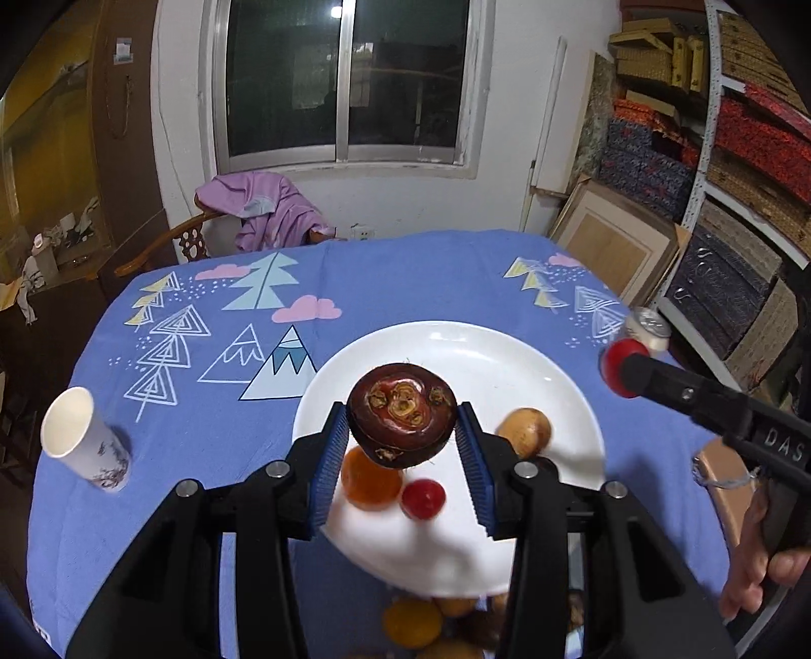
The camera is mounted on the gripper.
Toward which side of the image, left or right, must the purple cloth located at (277, 214) move to be horizontally centred?
A: left
B: right
B
The purple cloth located at (277, 214) is the target. Which way does the dark red-brown fruit located at (401, 408) have to move in the image to reach it, right or left?
A: right
B: left
B
The gripper's maximum opening is 10 cm. Is the dark red-brown fruit located at (401, 408) too wide to go between the fingers?
A: Yes
B: No
B
The location of the white plate located at (443, 557): how do I move the dark red-brown fruit located at (401, 408) there, using the camera's left/right, up/down and forward/back?
A: left by 3 cm, down by 13 cm, forward by 6 cm
B: right by 3 cm, up by 13 cm, forward by 6 cm
C: right by 3 cm, down by 13 cm, forward by 6 cm
D: left by 3 cm, up by 13 cm, forward by 6 cm
C
Tell me if the purple cloth located at (277, 214) is up or down from the dark red-brown fruit located at (401, 408) in this photo.
A: up
B: down
A
Versus the purple cloth located at (277, 214), is the dark red-brown fruit located at (401, 408) closer or farther in camera depth?
A: closer
B: farther
A
